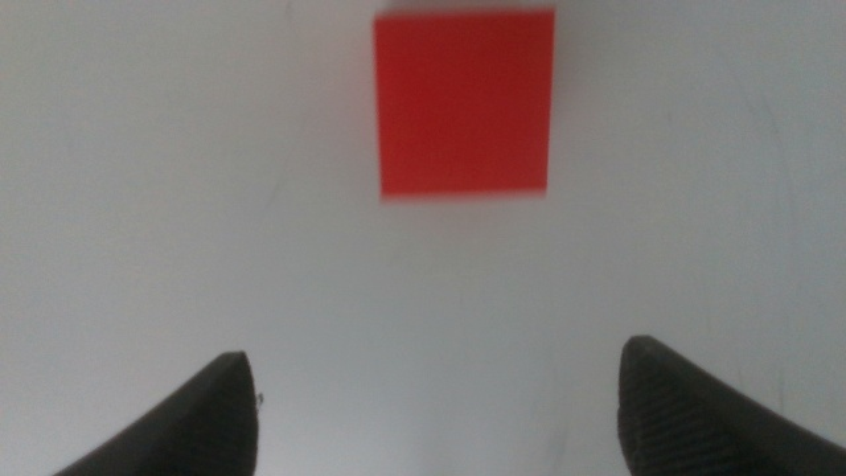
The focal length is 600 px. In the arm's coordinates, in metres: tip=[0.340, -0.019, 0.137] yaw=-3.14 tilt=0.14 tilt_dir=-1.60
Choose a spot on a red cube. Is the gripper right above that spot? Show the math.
Red cube: at (463, 60)
Where the gripper would land: (435, 246)
Offset right in the image: about 0.009 m
Offset up in the image: about 0.064 m
Image right, in the arm's axes = (cos(yaw), sin(yaw)) = (cos(-3.14), sin(-3.14)) = (-1.000, -0.002)
Image up, in the arm's axes = (-sin(yaw), cos(yaw)) = (0.002, -1.000)
Move = offset right * image right + offset up * image up = 0.009 * (-1.000, -0.002) + 0.064 * (0.002, -1.000) = (-0.009, -0.064) m
Target = tip + move = (0.340, -0.019) + (-0.009, -0.064) = (0.331, -0.083) m
Length of the move = sqrt((-0.009)^2 + (-0.064)^2) = 0.065 m
Lined up (within 0.02 m)? 0.065 >= 0.02, so no
